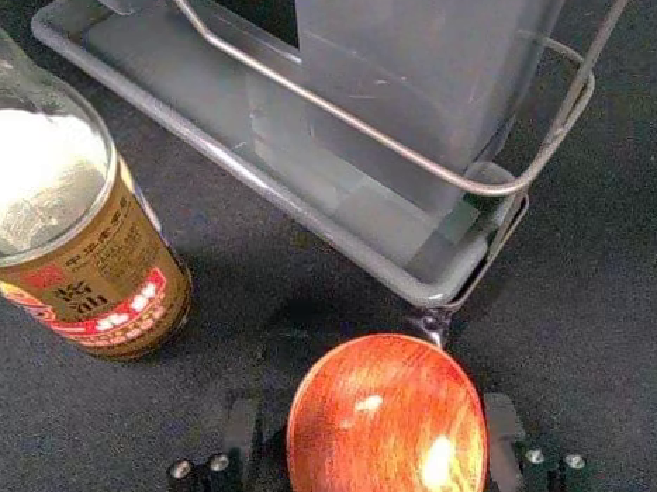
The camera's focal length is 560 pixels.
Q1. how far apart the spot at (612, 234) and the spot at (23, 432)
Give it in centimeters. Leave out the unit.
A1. 23.0

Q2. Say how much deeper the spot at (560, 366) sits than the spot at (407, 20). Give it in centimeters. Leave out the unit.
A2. 8.1

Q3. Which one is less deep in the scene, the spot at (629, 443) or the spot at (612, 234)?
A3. spot at (629, 443)

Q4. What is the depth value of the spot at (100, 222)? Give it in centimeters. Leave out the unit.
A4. 13.1

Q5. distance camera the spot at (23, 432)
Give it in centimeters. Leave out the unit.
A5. 18.9

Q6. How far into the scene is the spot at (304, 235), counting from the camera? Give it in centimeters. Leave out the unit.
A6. 22.0

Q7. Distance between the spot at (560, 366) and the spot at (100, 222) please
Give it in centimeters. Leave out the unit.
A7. 16.1

